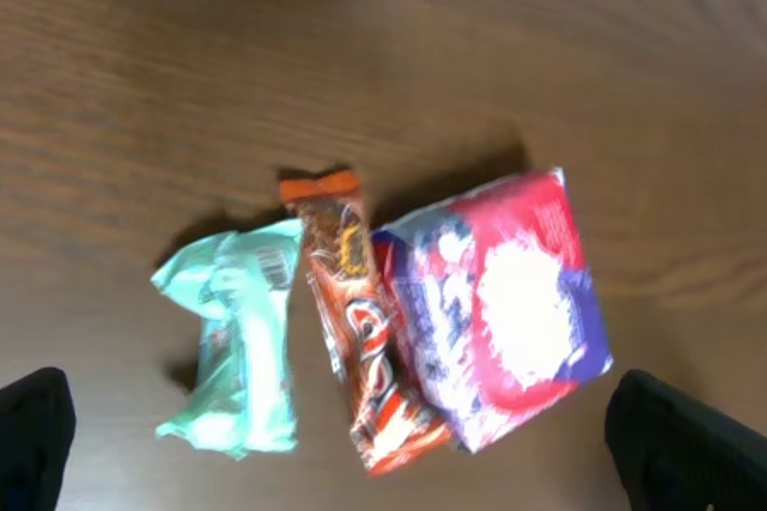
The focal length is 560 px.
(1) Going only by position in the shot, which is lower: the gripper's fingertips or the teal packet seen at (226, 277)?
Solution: the gripper's fingertips
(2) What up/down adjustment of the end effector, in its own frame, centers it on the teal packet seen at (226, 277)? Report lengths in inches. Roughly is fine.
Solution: 3 down
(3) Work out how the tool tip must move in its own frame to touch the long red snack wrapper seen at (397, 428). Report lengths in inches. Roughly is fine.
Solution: 1 to the right / 6 down / 6 forward
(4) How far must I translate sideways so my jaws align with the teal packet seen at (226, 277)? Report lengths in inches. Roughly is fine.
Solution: 2 to the left
